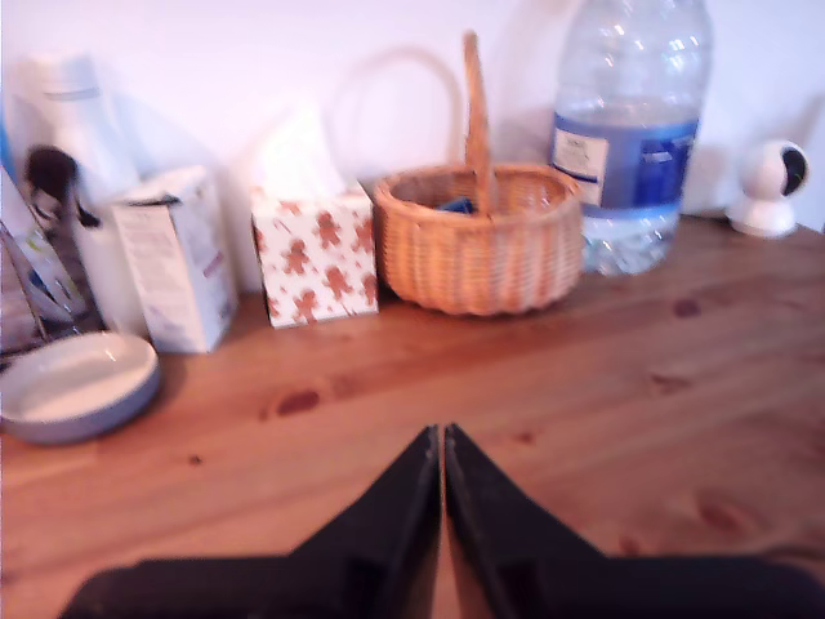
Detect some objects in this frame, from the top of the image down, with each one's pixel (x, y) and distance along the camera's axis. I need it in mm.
large plastic water bottle: [634, 74], 576 mm
white bottle: [84, 130], 474 mm
white security camera: [771, 173], 728 mm
white cardboard box: [170, 226], 494 mm
wicker basket: [475, 237], 538 mm
gingerbread tissue box: [317, 257], 573 mm
white bowl: [87, 386], 498 mm

